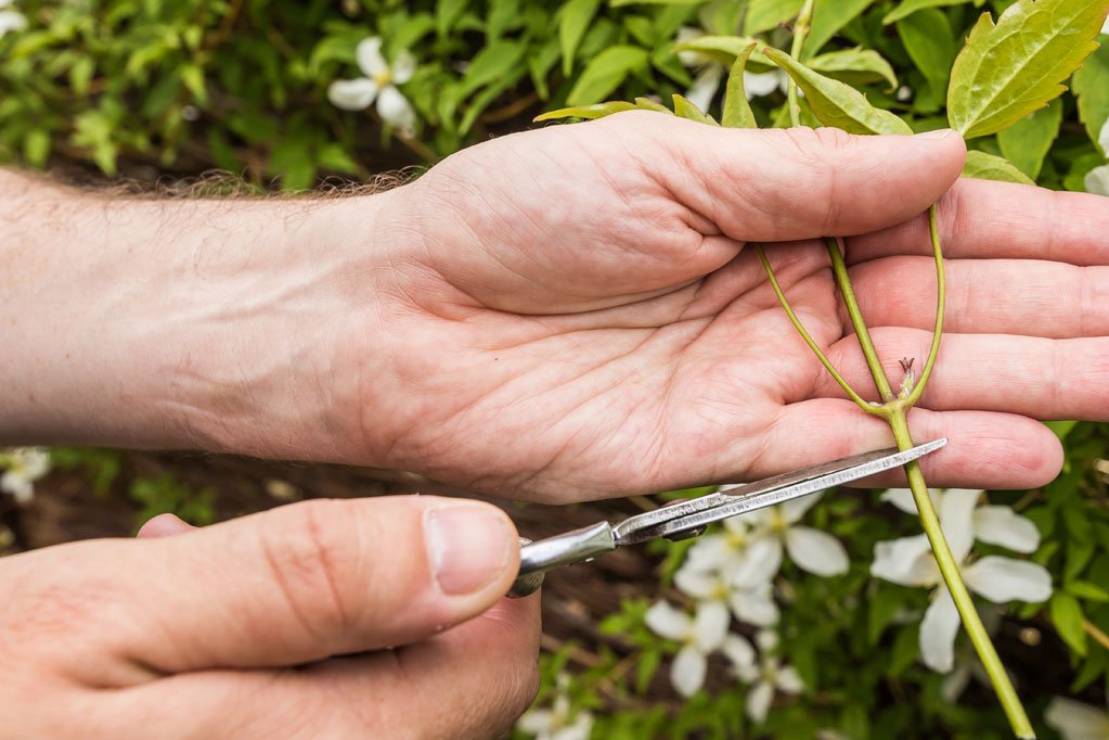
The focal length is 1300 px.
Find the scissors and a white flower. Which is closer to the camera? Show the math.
Scissors: pixel (701, 512), depth: about 29.3 cm
White flower: pixel (975, 574), depth: about 35.4 cm
Depths: 29.3 < 35.4
Closer: scissors
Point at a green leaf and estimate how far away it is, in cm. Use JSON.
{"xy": [1029, 52], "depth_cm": 28.4}
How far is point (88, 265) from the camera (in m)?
0.428
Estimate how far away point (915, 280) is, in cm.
33.3
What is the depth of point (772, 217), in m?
0.316
